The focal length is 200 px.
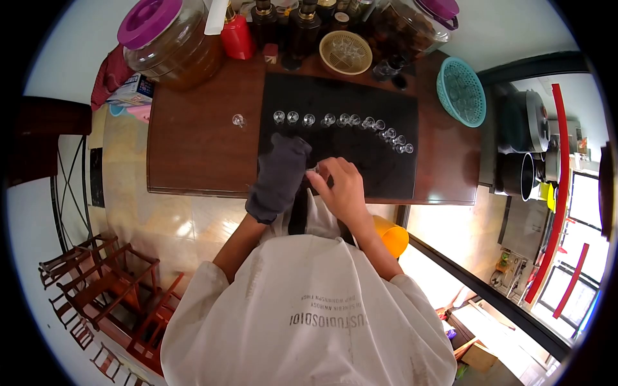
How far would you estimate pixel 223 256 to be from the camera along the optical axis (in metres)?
0.336

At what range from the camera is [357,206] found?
32.4 cm

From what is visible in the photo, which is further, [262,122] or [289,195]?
[262,122]

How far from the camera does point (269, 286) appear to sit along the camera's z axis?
9.63 inches

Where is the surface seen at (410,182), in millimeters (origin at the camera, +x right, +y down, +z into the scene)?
(355, -34, 645)

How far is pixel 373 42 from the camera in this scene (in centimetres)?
45.7

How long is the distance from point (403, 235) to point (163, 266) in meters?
1.896

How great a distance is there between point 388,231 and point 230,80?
1202 millimetres

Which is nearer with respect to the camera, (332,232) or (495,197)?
(332,232)

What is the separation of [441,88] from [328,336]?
78.5 centimetres

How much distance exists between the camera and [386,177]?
2.016 feet

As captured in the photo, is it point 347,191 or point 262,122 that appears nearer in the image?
point 347,191

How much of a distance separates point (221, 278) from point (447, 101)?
831mm

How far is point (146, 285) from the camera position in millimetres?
1123

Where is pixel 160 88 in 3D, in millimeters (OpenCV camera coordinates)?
(-515, -355, 461)

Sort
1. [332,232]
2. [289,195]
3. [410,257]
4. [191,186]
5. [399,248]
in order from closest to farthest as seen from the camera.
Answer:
[289,195], [332,232], [191,186], [399,248], [410,257]

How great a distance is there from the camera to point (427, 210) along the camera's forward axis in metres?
1.597

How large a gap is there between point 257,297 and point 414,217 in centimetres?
172.8

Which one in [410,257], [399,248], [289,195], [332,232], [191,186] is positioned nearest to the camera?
[289,195]

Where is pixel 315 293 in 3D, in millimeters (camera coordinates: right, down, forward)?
(6, 133, 236)

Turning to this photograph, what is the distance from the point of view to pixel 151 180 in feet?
1.678

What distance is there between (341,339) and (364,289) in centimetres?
9.6

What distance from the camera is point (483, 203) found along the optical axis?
5.062 feet
